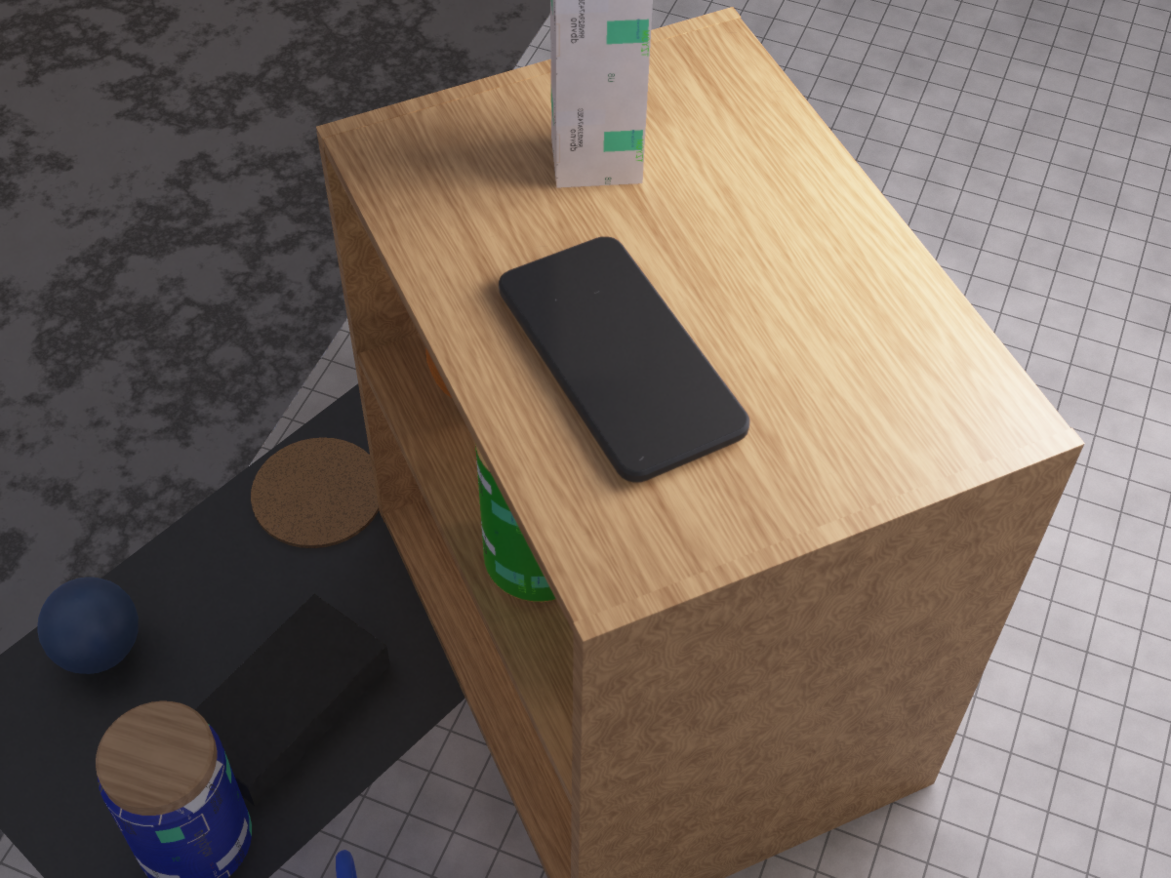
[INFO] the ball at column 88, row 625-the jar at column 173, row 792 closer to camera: The jar
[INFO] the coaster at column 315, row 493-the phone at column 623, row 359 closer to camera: The phone
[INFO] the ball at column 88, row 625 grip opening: 6.5 cm
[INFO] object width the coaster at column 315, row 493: 9.2 cm
